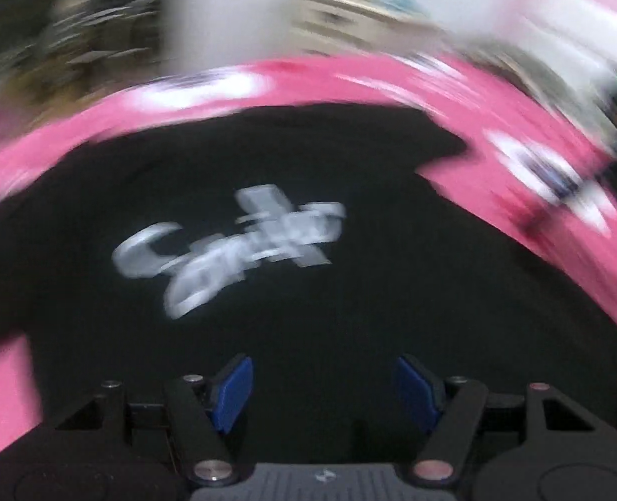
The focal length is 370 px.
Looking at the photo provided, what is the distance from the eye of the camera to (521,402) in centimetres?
7.9

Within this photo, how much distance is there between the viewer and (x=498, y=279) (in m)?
0.300

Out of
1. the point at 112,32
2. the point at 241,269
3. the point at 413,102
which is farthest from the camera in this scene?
the point at 112,32

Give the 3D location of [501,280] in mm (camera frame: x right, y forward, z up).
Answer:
(170, 299, -25)

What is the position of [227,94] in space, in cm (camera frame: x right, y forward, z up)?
(-11.2, 48.0, 21.7)

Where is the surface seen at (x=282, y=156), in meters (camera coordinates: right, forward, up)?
(-0.027, 0.372, 0.096)

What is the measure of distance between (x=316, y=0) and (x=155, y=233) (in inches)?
57.69

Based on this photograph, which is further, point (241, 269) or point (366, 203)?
point (366, 203)

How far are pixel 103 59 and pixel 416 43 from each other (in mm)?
1478

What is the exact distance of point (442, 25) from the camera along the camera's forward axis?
1.326 m

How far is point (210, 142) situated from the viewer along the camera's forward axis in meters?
0.366

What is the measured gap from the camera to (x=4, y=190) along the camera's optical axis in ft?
0.943

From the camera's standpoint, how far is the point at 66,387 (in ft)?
0.583

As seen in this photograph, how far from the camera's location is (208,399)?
0.307ft

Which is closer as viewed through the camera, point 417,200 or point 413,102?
point 417,200

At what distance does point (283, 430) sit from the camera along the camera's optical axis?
0.185 metres

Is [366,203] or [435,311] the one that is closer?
[435,311]

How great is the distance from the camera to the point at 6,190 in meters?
0.288

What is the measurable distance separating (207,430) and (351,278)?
209mm

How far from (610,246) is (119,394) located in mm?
556

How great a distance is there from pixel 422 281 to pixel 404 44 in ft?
4.288

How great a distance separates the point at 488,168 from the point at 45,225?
0.518 metres

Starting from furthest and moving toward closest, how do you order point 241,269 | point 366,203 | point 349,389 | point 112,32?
point 112,32
point 366,203
point 241,269
point 349,389
